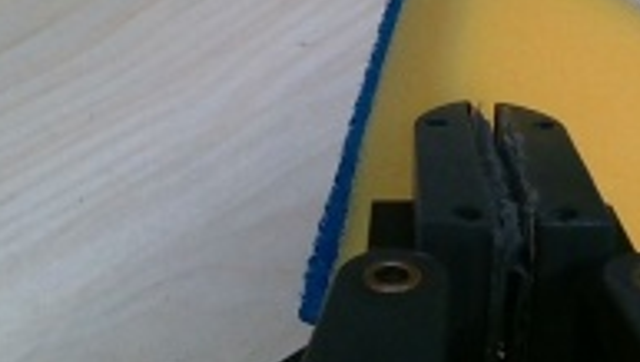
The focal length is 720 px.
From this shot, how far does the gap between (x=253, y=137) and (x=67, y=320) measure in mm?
74

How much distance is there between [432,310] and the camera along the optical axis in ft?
0.224

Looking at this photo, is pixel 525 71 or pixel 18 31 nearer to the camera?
pixel 525 71

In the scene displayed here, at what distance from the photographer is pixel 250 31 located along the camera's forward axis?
0.251m

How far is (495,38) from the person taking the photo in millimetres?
140

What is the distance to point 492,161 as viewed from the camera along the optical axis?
99 millimetres

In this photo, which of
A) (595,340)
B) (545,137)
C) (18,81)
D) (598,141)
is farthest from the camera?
(18,81)

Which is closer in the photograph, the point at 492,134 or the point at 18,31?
the point at 492,134

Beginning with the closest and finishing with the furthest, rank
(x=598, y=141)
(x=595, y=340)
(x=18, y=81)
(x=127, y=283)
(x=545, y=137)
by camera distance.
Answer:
(x=595, y=340) < (x=545, y=137) < (x=598, y=141) < (x=127, y=283) < (x=18, y=81)

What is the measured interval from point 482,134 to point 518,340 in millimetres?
38

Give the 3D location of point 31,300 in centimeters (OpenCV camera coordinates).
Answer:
(-7.9, 3.3, 21.6)

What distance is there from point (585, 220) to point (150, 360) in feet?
0.520

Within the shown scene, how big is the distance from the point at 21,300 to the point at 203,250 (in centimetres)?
5.0

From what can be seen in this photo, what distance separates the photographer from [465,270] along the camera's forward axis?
8.1 cm

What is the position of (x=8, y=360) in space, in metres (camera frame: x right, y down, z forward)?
(-0.082, 0.047, 0.210)

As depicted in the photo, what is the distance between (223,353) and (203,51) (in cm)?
9.9

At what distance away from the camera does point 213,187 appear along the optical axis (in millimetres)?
229

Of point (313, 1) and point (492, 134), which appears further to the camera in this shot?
point (313, 1)

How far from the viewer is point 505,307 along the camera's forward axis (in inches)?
3.29

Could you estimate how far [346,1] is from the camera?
0.840 feet

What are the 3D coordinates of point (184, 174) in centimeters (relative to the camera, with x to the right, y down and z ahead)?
(-4.1, -0.2, 23.0)

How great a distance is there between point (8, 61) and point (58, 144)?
1.36 inches

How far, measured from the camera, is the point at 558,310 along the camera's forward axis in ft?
0.260
